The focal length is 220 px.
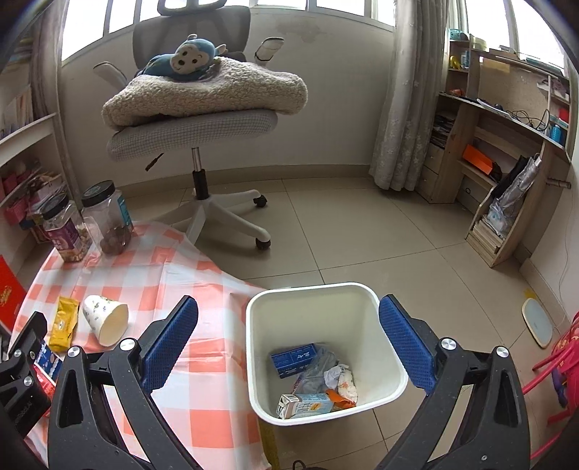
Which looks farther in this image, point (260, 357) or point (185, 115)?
point (185, 115)

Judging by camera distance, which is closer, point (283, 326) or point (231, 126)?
point (283, 326)

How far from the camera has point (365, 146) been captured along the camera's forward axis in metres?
1.351

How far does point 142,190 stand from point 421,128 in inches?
69.45

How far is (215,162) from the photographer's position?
1239 millimetres

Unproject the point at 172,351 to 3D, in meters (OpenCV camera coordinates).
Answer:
(-0.051, 0.049, 0.077)

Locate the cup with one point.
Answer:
(105, 320)

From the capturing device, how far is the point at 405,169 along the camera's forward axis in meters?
1.153

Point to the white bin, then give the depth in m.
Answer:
[311, 289], 0.385 m

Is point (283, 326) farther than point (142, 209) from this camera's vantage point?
No

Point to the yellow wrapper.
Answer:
(64, 324)

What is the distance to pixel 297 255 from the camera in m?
0.848

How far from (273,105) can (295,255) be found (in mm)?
536

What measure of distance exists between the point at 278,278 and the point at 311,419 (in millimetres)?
557

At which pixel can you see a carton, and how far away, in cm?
(304, 405), 35.5 cm

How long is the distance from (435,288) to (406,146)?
799mm

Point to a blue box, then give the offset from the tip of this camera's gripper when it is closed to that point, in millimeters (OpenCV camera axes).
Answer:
(295, 358), offset (12, 250, 340)

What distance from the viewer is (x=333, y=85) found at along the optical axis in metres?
1.073

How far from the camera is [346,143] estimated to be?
52.01 inches

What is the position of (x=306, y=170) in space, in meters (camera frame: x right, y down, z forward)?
(0.105, -0.420, 1.376)

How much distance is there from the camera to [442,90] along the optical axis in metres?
1.054

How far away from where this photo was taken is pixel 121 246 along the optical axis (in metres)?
0.428
